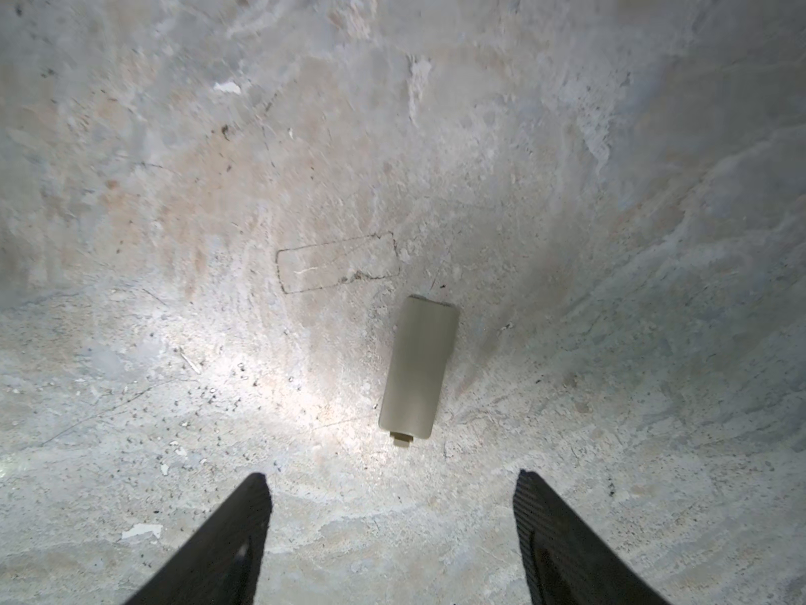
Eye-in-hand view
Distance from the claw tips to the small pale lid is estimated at 61 millimetres.
